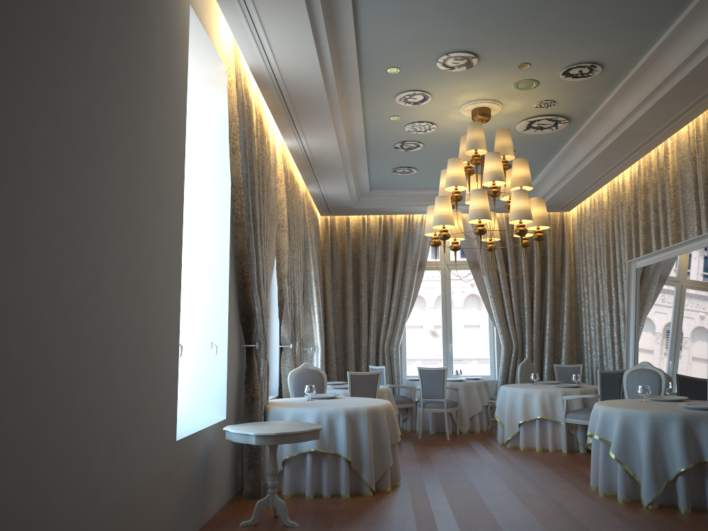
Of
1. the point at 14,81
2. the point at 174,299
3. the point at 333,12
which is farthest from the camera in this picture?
the point at 333,12

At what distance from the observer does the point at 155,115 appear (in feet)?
13.1

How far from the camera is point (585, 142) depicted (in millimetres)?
8607

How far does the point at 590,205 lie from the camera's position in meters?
11.2

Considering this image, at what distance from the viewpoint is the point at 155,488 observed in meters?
3.91

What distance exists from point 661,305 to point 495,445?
2.99 meters

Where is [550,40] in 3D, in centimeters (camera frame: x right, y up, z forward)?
(189, 216, 588)

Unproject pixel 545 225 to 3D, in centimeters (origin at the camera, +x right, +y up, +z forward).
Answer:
(219, 45, 700)

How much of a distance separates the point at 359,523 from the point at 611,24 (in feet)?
16.1

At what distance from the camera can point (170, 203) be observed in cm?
425

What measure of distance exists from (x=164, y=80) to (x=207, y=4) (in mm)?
1420

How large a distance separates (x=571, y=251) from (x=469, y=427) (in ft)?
14.5

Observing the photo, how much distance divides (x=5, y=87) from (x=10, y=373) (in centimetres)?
112

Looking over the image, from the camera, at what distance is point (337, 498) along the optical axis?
18.9ft

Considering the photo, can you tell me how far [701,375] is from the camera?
6716 millimetres

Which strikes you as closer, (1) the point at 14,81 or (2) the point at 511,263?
(1) the point at 14,81

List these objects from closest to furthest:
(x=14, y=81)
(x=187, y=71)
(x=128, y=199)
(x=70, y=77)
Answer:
(x=14, y=81)
(x=70, y=77)
(x=128, y=199)
(x=187, y=71)

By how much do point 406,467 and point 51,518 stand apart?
5.16 m

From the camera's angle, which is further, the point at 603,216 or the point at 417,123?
the point at 603,216

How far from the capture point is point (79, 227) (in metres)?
2.98

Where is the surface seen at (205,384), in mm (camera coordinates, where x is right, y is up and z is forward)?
(-1383, -1105, 5716)

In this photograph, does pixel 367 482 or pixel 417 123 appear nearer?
pixel 367 482

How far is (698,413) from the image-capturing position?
5.36m
